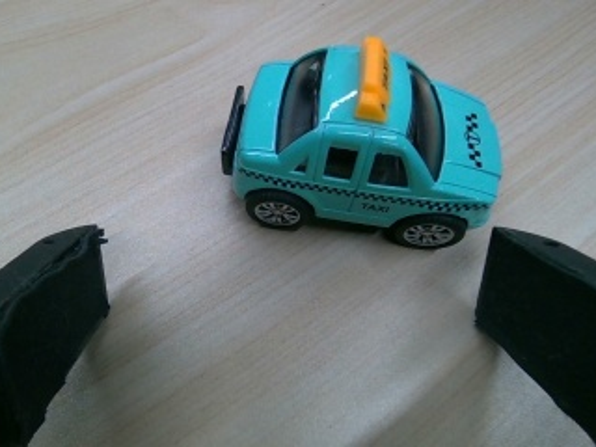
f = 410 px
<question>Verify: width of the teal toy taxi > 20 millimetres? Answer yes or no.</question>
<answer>Yes</answer>
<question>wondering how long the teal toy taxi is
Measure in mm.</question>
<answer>I make the teal toy taxi about 67 millimetres.</answer>
